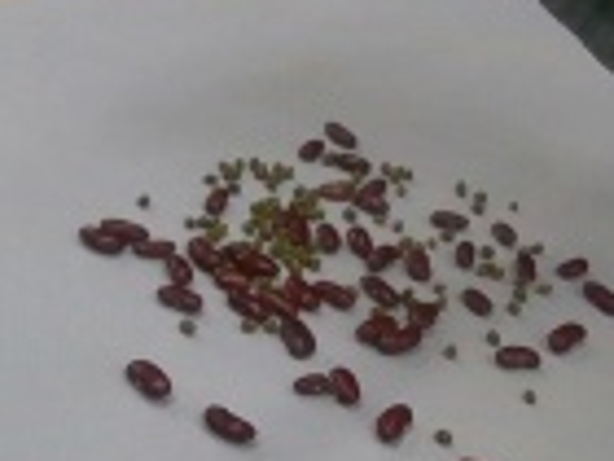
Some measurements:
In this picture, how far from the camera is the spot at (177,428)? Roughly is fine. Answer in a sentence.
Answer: The range from the camera to the spot at (177,428) is 10 inches.
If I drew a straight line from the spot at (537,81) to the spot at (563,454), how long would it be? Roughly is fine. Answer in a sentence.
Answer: The distance separating the spot at (537,81) and the spot at (563,454) is roughly 12 inches.
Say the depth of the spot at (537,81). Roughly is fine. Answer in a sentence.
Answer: Judging by eye, the spot at (537,81) is 21 inches from the camera.
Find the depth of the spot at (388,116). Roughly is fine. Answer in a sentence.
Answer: The scene depth at the spot at (388,116) is 18 inches.
